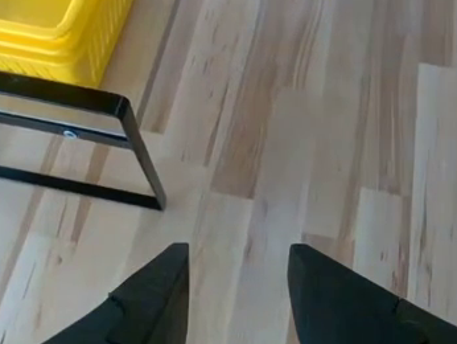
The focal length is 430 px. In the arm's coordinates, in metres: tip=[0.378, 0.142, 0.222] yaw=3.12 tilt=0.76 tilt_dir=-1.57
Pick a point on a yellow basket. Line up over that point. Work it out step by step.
Yellow basket: at (15, 9)
Going straight down, the gripper lands at: (230, 339)
Error right in the picture: about -0.117 m
Error up in the picture: about 0.158 m
Picture right, in the arm's axes = (cos(yaw), sin(yaw)) = (cos(3.12), sin(3.12)) = (-1.000, 0.022)
Picture up, in the arm's axes = (-sin(yaw), cos(yaw)) = (-0.022, -1.000)
Move = error right * picture right + error up * picture up = -0.117 * (-1.000, 0.022) + 0.158 * (-0.022, -1.000) = (0.114, -0.161) m
New position = tip + move = (0.378, 0.142) + (0.114, -0.161) = (0.492, -0.019) m
Length of the move = sqrt(0.114^2 + (-0.161)^2) = 0.197 m
Lined up already (within 0.02 m)? 0.197 >= 0.02, so no
